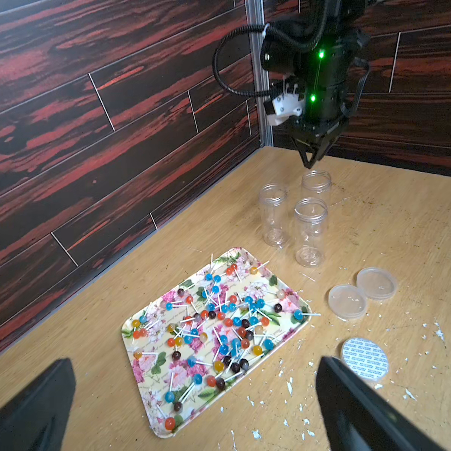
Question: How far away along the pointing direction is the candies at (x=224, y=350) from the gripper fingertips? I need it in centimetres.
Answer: 22.1

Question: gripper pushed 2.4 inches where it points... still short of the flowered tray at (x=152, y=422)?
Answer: Yep.

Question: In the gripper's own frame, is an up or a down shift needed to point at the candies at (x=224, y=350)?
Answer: down

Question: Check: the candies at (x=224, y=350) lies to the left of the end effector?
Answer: Nope.

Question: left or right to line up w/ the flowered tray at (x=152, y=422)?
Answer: left

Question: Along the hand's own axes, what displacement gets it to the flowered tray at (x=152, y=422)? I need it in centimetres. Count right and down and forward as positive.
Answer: [-5.5, 31.2, 14.6]

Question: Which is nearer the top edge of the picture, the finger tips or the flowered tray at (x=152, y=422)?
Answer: The finger tips.

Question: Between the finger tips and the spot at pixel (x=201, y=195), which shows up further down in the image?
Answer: The finger tips.

